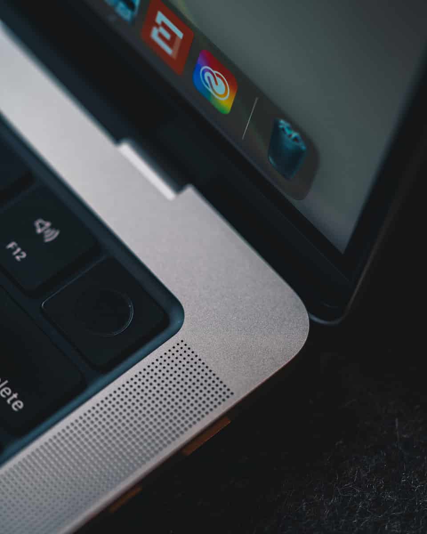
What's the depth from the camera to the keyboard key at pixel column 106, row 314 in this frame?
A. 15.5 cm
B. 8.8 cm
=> A
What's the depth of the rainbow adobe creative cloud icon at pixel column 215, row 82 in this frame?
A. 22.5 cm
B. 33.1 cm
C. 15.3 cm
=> C
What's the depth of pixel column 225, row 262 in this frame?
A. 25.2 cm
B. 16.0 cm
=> B
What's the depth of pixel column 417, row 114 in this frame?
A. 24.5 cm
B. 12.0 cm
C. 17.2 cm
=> B
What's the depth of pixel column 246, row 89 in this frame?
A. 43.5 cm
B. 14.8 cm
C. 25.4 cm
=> B
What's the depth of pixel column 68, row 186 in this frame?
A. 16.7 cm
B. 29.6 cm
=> A
